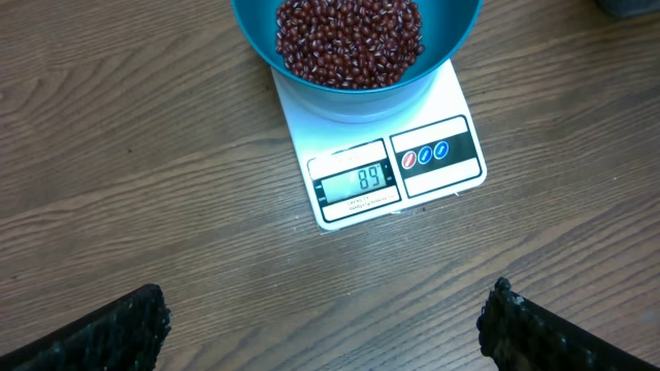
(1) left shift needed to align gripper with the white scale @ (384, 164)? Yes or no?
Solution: no
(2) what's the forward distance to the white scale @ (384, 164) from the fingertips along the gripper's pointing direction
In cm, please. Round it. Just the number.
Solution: 19
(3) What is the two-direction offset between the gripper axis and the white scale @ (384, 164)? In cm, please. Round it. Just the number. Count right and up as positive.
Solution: 4, -4
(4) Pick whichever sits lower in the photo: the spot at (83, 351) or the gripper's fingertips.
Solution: the spot at (83, 351)
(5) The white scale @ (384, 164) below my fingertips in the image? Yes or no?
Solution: no
